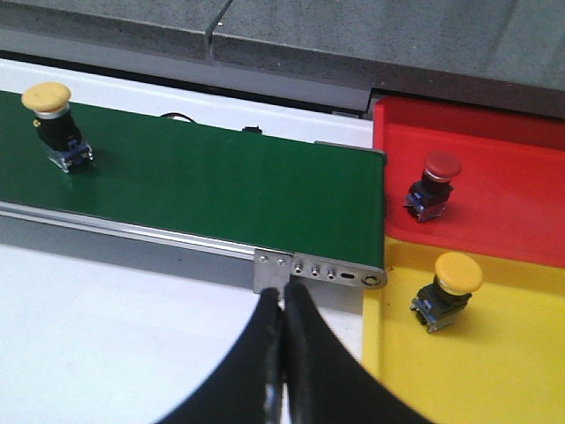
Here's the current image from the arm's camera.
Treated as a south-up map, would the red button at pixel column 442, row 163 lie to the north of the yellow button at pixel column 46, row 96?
yes
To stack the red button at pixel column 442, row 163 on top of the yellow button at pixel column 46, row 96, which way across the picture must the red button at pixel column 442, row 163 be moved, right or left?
left
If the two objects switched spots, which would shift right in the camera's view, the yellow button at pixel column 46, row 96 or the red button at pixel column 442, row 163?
the yellow button
